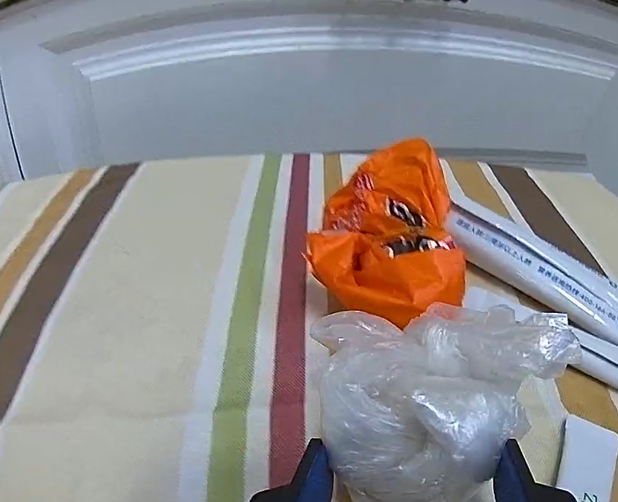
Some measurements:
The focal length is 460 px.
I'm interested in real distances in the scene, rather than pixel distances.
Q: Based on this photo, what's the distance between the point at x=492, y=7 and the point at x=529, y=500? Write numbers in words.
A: forty-seven centimetres
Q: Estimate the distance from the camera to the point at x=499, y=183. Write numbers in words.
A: thirty centimetres
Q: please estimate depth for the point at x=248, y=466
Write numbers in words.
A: fourteen centimetres
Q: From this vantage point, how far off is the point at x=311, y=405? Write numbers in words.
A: fifteen centimetres
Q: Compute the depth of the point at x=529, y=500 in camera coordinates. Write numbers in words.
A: seven centimetres
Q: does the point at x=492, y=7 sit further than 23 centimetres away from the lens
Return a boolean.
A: true
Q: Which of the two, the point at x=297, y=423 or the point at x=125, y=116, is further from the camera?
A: the point at x=125, y=116
